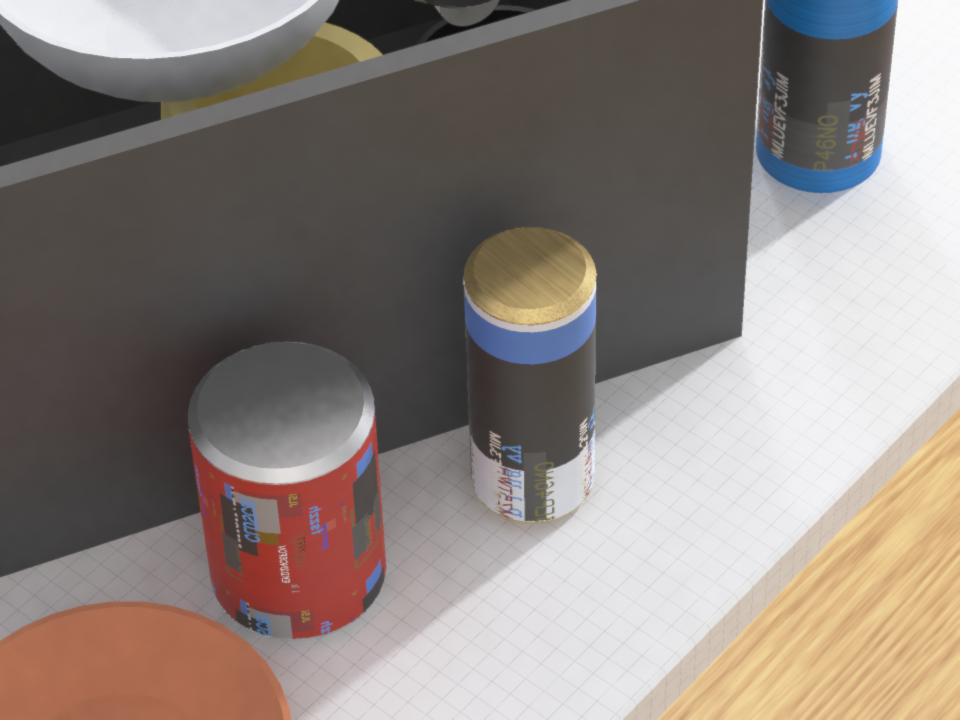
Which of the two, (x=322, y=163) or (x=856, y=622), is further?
(x=856, y=622)

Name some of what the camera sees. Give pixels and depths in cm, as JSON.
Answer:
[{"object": "can", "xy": [289, 489], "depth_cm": 117.1}]

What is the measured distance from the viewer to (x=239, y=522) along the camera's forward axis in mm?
1193

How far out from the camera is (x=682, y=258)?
4.270 feet

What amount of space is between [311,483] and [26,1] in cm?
24.8

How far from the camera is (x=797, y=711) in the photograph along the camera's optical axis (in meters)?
2.198

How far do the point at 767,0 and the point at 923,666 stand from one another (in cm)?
96.7

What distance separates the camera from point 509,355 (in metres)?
1.205

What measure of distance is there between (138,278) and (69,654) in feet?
0.535

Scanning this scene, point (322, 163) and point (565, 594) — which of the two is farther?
point (565, 594)

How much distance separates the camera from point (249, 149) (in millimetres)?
1154

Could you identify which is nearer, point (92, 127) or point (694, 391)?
point (694, 391)

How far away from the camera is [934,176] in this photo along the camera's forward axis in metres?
1.421

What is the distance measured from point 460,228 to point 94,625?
221mm

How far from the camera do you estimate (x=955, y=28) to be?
1490mm

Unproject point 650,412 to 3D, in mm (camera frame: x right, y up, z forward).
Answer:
(75, -23, 1328)

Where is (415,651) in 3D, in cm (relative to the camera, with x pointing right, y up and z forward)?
(-2.7, -12.0, 124.4)

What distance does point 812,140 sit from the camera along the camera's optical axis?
139.1cm
